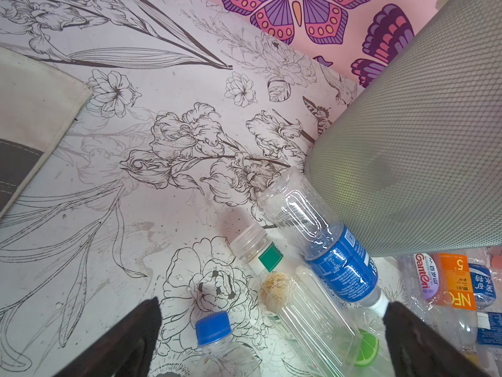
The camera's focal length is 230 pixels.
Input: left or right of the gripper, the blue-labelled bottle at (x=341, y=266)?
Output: Right.
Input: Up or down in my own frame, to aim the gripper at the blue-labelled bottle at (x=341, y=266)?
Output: Down.
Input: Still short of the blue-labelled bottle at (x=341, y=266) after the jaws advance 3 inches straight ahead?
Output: Yes.
